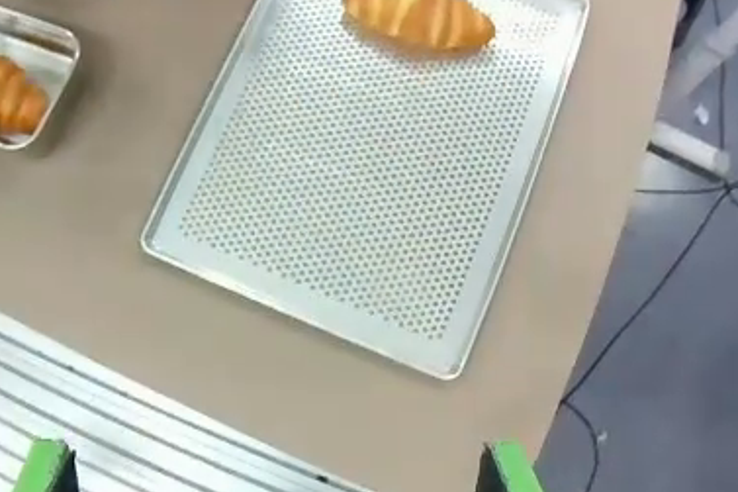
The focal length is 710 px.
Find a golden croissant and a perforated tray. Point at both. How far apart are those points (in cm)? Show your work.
Golden croissant: at (414, 10), depth ≈ 60.9 cm
Perforated tray: at (351, 177), depth ≈ 63.4 cm
Gap in the image plane ≈ 16.1 cm
Depth gap = 63.4 - 60.9 = 2.5 cm
Straight-line distance = √(gap in the image plane² + depth gap²) = √(16.1² + 2.5²) = 16.3 cm
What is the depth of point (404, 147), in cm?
63.5
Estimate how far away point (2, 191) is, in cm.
66.5
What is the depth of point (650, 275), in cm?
143.9
